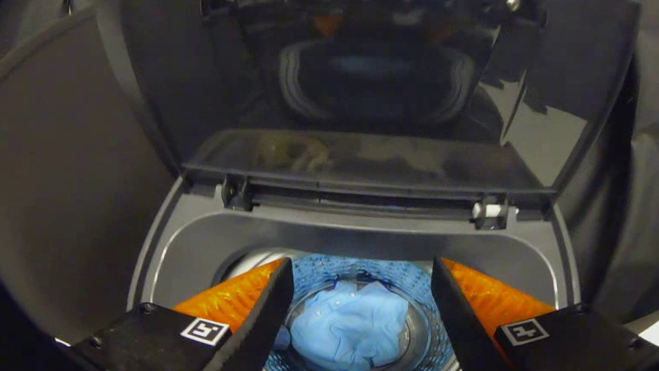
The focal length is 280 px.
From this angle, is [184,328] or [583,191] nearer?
[184,328]

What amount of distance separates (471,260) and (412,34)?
22.1 cm

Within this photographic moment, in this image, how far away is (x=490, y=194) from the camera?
208 millimetres

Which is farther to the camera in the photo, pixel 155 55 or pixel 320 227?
pixel 320 227

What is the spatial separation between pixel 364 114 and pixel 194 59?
0.128 m

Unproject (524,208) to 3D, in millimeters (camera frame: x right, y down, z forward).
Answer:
(174, 29, 208)

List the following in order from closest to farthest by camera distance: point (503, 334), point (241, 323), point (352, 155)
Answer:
point (503, 334), point (241, 323), point (352, 155)

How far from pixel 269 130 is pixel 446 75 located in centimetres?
13.1

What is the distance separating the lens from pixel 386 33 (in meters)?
0.125

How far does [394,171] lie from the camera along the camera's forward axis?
0.210m

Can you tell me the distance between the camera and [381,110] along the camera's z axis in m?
0.169

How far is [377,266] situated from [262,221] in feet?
0.384

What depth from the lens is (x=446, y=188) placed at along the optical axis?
21.3cm

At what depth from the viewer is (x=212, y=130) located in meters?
0.213

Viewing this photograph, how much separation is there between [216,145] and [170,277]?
6.01 inches

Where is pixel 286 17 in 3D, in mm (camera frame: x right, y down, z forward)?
(-28, -104, 126)

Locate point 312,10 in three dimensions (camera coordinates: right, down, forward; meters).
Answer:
(-0.013, -0.105, 0.120)

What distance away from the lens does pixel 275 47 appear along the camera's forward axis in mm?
143

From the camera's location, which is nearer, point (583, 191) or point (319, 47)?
point (319, 47)

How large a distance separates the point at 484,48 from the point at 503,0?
36mm

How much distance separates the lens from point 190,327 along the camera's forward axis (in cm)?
7.7

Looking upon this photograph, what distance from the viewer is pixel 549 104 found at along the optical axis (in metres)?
0.134

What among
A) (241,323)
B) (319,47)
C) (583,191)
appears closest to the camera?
(241,323)
